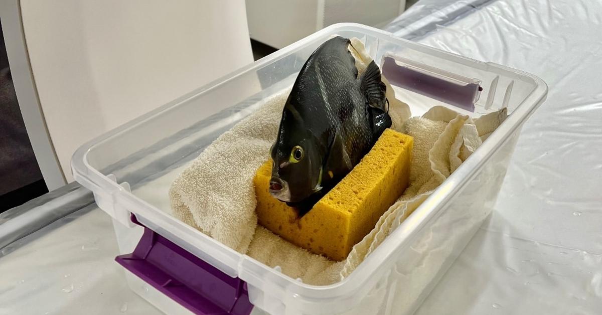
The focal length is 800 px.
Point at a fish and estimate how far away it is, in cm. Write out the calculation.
Position in the image: (325, 124)
Opposite edges: (291, 204), (353, 48)
Size in the image = sqrt((353 - 291)^2 + (204 - 48)^2) = 168 px
Real size: about 15.4 cm
Depth = focal length * real size / size in the image = 800 * 15.4 / 168 = 73.3 cm
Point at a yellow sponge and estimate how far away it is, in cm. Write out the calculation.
Position in the image: (342, 200)
Opposite edges: (277, 233), (409, 165)
Size in the image = sqrt((409 - 277)^2 + (233 - 165)^2) = 148 px
Real size: about 13.5 cm
Depth = focal length * real size / size in the image = 800 * 13.5 / 148 = 73.0 cm
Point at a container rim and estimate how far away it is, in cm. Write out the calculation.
Position in the image: (392, 240)
Opposite edges: (85, 185), (544, 99)
Size in the image = sqrt((544 - 85)^2 + (185 - 99)^2) = 467 px
Real size: about 39.0 cm
Depth = focal length * real size / size in the image = 800 * 39.0 / 467 = 66.8 cm
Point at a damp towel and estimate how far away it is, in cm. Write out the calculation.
Position in the image: (249, 147)
Opposite edges: (174, 214), (503, 116)
Size in the image = sqrt((503 - 174)^2 + (214 - 116)^2) = 343 px
Real size: about 32.1 cm
Depth = focal length * real size / size in the image = 800 * 32.1 / 343 = 74.9 cm
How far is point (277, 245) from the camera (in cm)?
73.8
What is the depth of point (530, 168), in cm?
91.0
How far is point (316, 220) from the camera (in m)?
0.70
